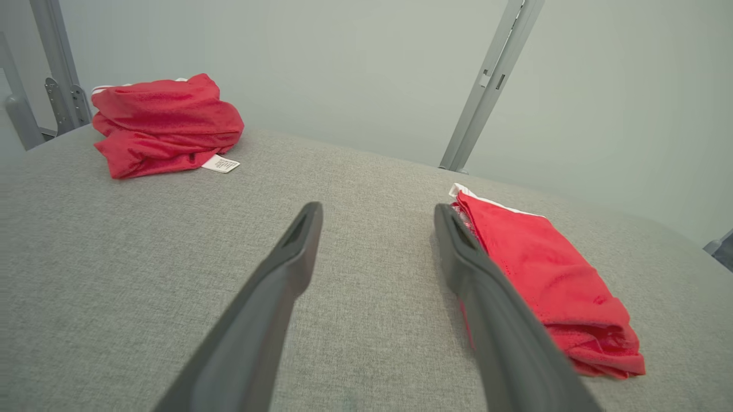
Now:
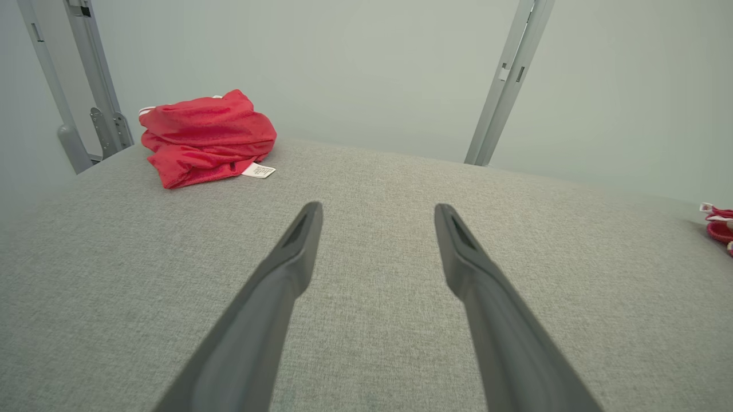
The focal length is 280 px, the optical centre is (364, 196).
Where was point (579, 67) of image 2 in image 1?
[557, 80]
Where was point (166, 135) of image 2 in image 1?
[118, 119]
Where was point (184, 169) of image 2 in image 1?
[136, 159]
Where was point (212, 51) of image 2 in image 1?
[184, 27]
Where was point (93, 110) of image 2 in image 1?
[48, 80]
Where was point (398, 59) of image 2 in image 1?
[380, 55]
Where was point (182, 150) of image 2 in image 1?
[136, 137]
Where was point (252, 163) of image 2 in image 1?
[214, 156]
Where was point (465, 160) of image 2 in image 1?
[440, 164]
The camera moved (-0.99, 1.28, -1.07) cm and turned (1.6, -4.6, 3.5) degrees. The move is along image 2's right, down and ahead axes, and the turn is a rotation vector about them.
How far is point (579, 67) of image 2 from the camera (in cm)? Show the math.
In image 1: (557, 80)
Lens distortion: too large to triangulate
Depth ~ 63.2 cm
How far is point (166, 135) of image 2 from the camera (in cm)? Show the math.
In image 1: (118, 119)
Lens distortion: too large to triangulate
Depth ~ 30.6 cm
